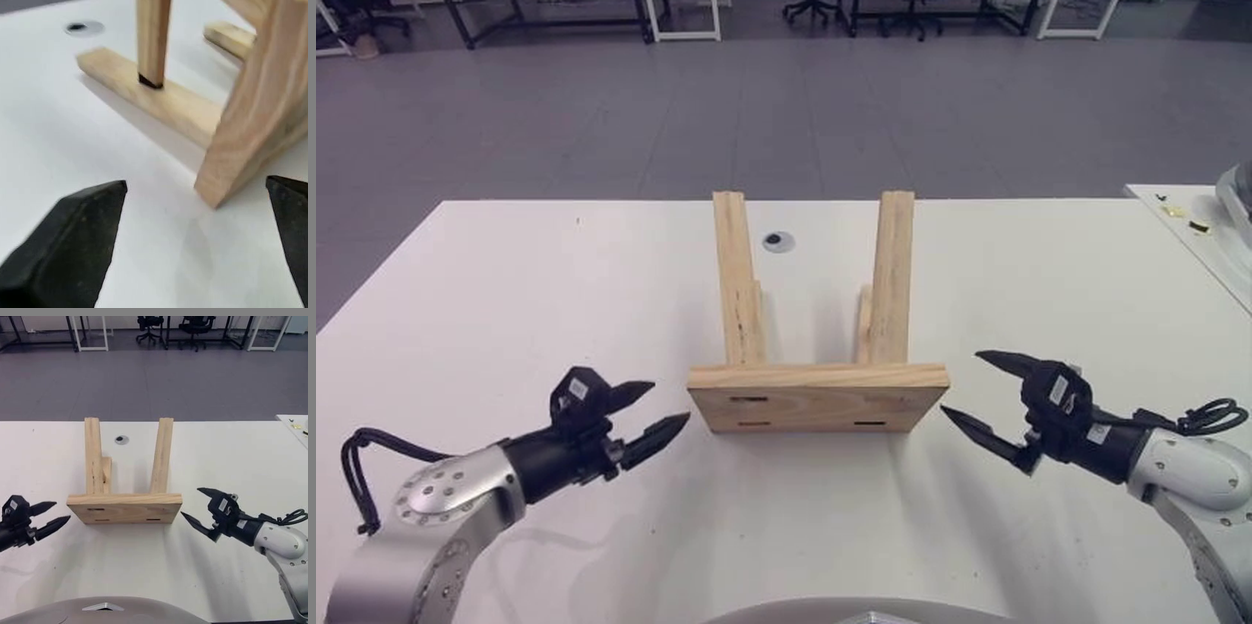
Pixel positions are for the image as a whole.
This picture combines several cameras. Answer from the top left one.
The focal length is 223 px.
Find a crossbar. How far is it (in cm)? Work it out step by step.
Pixel: (153, 31)
Opposite edges: (137, 37), (167, 37)
Size in pixels = 167 - 137 = 30 px
True size ≈ 2.6 cm
Distance = focal length · true size / size in pixels = 223 · 2.6 / 30 = 19.3 cm
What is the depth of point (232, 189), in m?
0.16
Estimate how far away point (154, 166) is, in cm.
19.4
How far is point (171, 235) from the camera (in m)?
0.16
